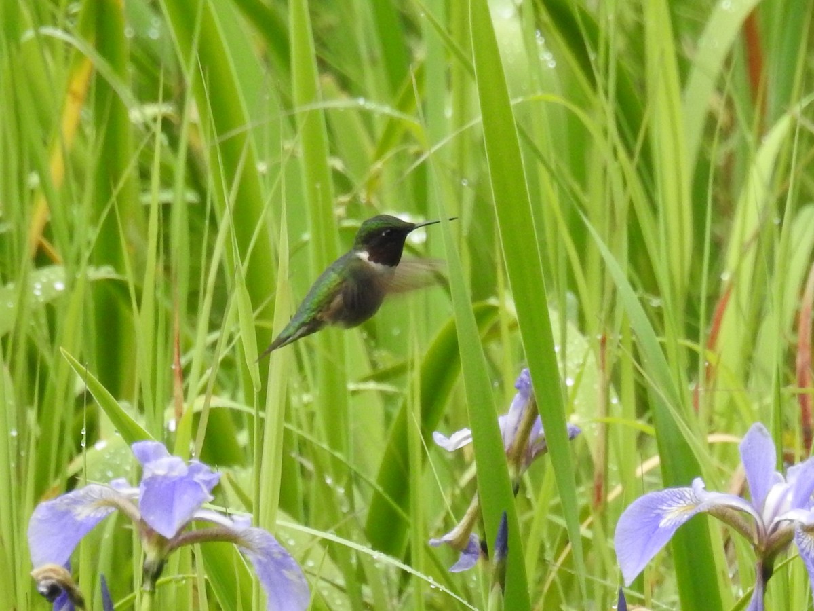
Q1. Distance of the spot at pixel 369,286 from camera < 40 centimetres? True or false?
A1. False.

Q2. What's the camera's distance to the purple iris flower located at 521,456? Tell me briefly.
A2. Somewhere near 60.8 centimetres.

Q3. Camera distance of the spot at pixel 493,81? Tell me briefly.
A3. About 58.8 centimetres from the camera.

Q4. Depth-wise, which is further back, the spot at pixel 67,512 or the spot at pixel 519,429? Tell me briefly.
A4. The more distant is the spot at pixel 519,429.

